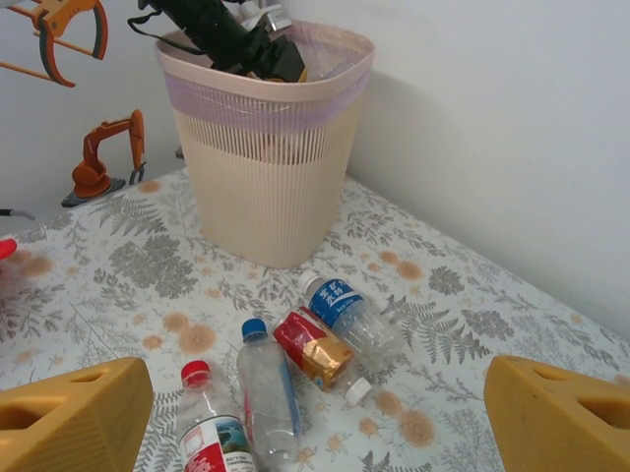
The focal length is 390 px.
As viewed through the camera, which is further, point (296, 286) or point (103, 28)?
point (103, 28)

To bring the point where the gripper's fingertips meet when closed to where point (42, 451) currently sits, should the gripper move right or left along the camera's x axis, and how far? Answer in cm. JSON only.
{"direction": "left", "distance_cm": 4.3}

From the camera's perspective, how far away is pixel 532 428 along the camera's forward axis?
2.96 inches

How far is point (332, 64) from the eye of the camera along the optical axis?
0.60 meters

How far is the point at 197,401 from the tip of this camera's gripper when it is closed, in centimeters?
36.0

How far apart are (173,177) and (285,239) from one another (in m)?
0.34

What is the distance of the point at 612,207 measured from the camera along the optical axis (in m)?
0.55

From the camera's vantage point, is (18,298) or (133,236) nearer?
(18,298)

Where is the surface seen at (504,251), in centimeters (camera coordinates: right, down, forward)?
(34.0, 2.9, 69.6)

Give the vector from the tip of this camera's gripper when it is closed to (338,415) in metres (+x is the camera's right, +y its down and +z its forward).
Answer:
(0.025, 0.175, 0.354)

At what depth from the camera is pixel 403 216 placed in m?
0.74

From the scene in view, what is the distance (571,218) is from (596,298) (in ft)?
0.46

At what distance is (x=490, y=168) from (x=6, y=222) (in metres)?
0.85

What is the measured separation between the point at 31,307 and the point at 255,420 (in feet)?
1.19

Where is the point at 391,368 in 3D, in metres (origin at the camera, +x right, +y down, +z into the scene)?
(0.097, 0.172, 0.498)

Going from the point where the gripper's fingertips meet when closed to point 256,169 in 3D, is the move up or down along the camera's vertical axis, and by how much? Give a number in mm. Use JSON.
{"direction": "up", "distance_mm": 116}

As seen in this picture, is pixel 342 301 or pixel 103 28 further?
pixel 103 28

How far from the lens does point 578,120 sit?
533mm

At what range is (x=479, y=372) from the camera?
19.85 inches

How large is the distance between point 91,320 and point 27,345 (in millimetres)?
74

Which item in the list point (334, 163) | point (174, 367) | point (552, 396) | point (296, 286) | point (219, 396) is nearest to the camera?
point (552, 396)

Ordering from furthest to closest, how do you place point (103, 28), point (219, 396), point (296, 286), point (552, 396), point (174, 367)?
point (103, 28) → point (296, 286) → point (174, 367) → point (219, 396) → point (552, 396)

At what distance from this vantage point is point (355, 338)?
0.47 meters

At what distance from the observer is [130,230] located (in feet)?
2.13

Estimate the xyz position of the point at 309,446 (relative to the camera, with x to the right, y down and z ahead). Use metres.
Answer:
(-0.007, 0.231, 0.419)

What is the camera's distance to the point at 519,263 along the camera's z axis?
2.249 ft

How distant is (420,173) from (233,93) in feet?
1.48
